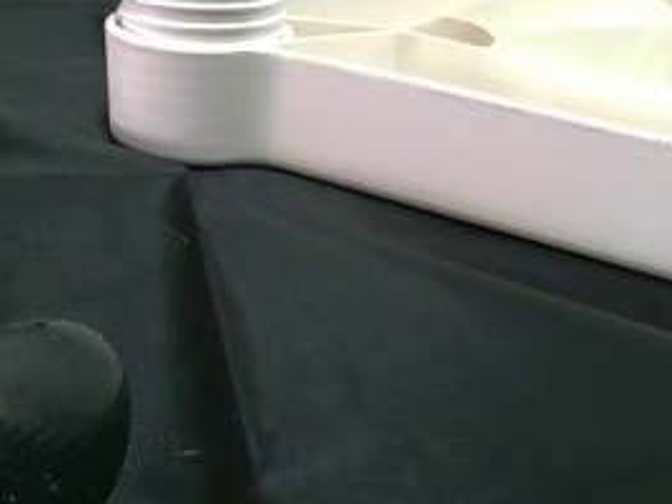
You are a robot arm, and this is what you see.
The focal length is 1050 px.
Operator: camera to the surface at [126, 11] longer than camera to the surface at [3, 359]? True or false?
Robot: True.
Operator: Can you estimate how far the surface at [126, 11] is from the surface at [389, 106]? (in millimeters) A rough figure will do.
Robot: The estimated distance from the surface at [126, 11] to the surface at [389, 106] is 84 millimeters.
Operator: Find the distance between the surface at [351, 259] and the camera. (in millimeters) A rough figure will do.
Robot: The surface at [351, 259] sits 285 millimeters from the camera.
